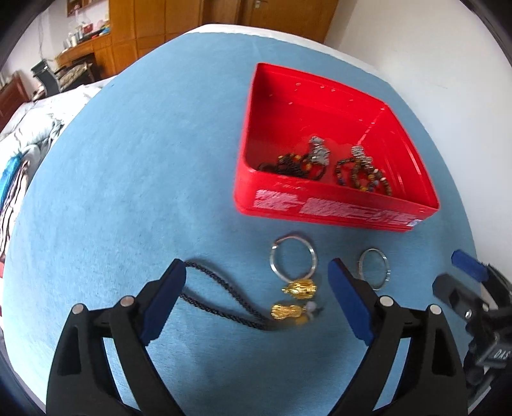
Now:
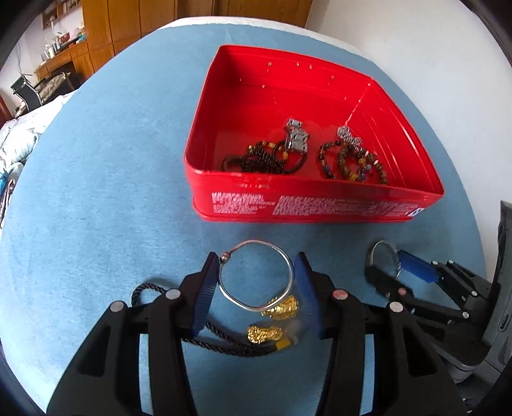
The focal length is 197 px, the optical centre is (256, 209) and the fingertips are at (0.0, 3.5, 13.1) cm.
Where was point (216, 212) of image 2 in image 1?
[255, 207]
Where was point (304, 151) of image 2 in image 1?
[325, 164]
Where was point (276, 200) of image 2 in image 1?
[306, 200]
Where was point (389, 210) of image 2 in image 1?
[391, 218]
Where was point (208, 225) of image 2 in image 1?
[244, 217]
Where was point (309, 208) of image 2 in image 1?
[329, 210]
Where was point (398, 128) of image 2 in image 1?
[404, 150]
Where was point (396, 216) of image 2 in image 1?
[397, 225]
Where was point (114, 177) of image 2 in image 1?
[157, 167]
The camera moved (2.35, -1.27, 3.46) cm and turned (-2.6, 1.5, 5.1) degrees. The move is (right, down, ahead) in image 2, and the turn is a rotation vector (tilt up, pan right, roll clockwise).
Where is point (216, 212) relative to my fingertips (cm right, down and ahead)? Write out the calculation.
In image 1: (255, 207)
Lens distortion: small
Corrected for the turn = (255, 207) rotated by (2.6, -1.5, -5.1) degrees = (249, 198)
Parallax in x = 249 − 216 = 33 px
Pixels from centre = 249 − 256 = -7 px
Depth = (focal length × move right − pixels from centre × move ahead) / parallax = (197 × 2.35 − (-7) × 3.46) / 33 = (462.95 − (-24.22)) / 33 = 487.17 / 33 = 14.8 cm
Right of the camera = (x − centre x) × depth / focal length = (216 − 256) × 14.8 / 197 = -3.0 cm
Down from the camera = (y − centre y) × depth / focal length = (212 − 209) × 14.8 / 197 = 0.2 cm
Offset = (right, down, depth) − fingertips = (-3.0, 0.2, 14.8) − (0.0, 3.5, 13.1) = (-3.0, -3.3, 1.7) cm
Would closing now pinch that exact spot? no
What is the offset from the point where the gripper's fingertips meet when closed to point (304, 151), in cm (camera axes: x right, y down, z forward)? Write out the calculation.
In image 1: (325, 164)
Lens distortion: too large to triangulate
Depth ≈ 18.0 cm
Right of the camera ≈ 4.6 cm
Down from the camera ≈ -5.6 cm
Offset = (right, down, depth) − fingertips = (4.6, -5.6, 18.0) − (0.0, 3.5, 13.1) = (4.6, -9.1, 4.9) cm
Would closing now pinch that exact spot? no
